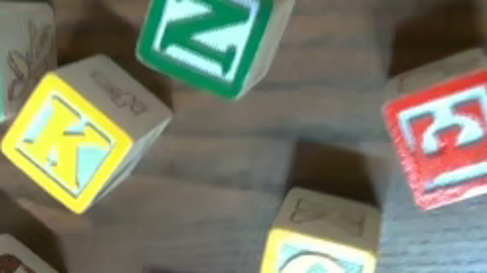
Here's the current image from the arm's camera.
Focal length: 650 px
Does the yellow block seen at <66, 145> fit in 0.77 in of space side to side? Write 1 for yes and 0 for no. 0
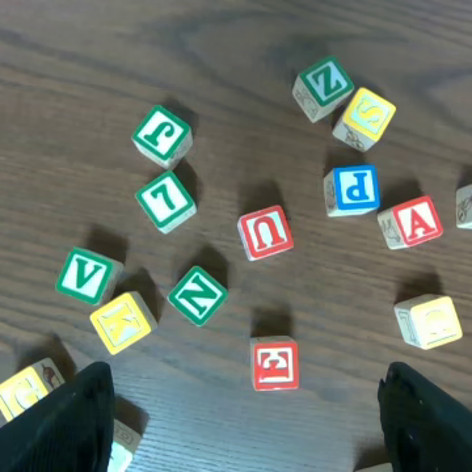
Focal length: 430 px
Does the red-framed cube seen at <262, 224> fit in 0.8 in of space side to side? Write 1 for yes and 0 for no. 0
